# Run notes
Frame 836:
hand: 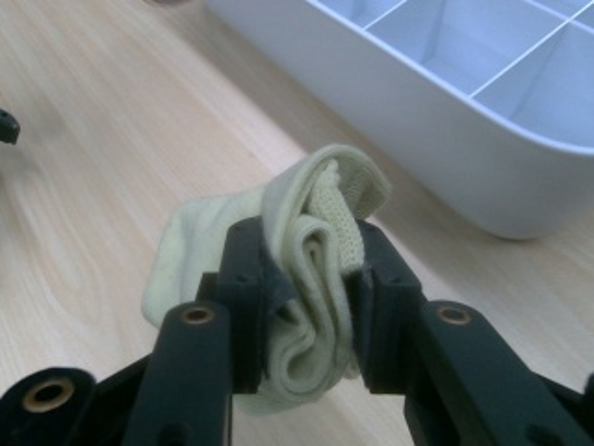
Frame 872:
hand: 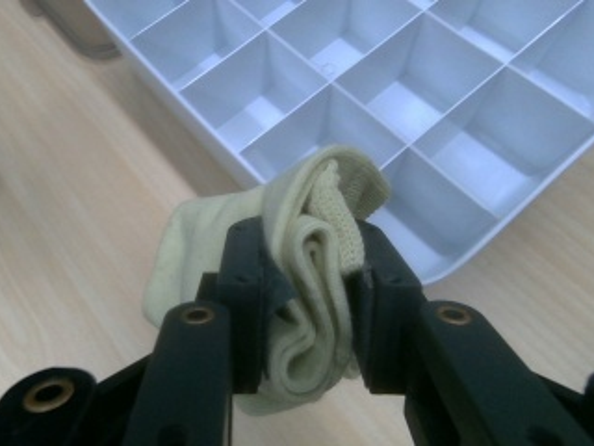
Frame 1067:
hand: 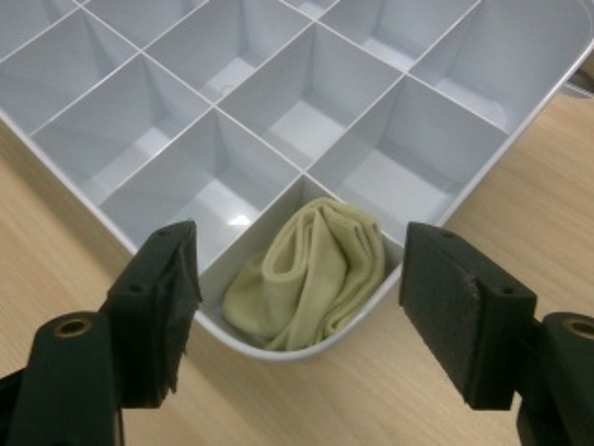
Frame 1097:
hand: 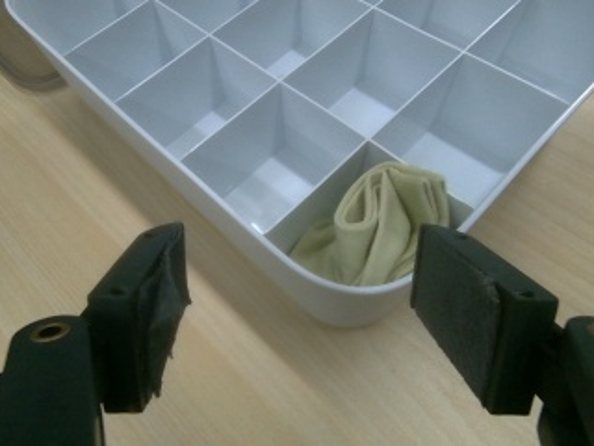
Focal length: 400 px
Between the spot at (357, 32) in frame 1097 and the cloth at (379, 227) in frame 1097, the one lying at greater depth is the spot at (357, 32) in frame 1097.
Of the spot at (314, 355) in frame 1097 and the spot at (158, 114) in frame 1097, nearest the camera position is the spot at (314, 355) in frame 1097.
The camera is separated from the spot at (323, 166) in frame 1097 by 252 mm.
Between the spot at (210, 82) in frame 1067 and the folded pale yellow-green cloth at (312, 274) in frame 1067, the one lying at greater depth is the spot at (210, 82) in frame 1067.
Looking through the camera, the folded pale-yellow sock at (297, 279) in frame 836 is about 85 mm away.
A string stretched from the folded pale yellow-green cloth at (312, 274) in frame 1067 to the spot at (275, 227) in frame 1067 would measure 45 mm.
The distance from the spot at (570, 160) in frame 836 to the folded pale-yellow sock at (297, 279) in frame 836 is 97 mm.
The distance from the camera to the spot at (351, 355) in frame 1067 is 210 mm.
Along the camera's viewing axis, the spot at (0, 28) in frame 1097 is 346 mm out.
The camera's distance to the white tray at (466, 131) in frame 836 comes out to 147 mm.
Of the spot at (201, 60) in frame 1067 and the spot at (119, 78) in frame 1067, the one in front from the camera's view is the spot at (119, 78) in frame 1067.
